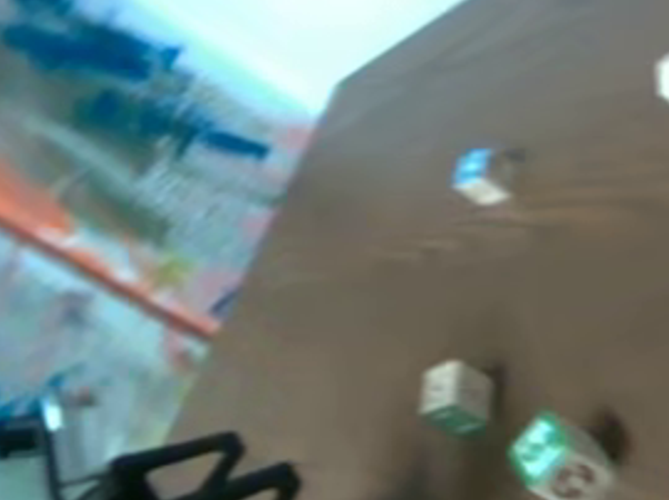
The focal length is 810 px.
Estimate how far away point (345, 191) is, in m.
0.899
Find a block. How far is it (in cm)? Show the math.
Pixel: (462, 387)
Endpoints: (421, 393), (490, 401)
Apparent span = sqrt((490 - 421)**2 + (401 - 393)**2) = 69 px
Real span ~ 4.0 cm
Depth = focal length * real span / apparent span = 810 * 4.0 / 69 = 47.0 cm
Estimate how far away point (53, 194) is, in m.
1.216
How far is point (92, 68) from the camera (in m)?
1.248
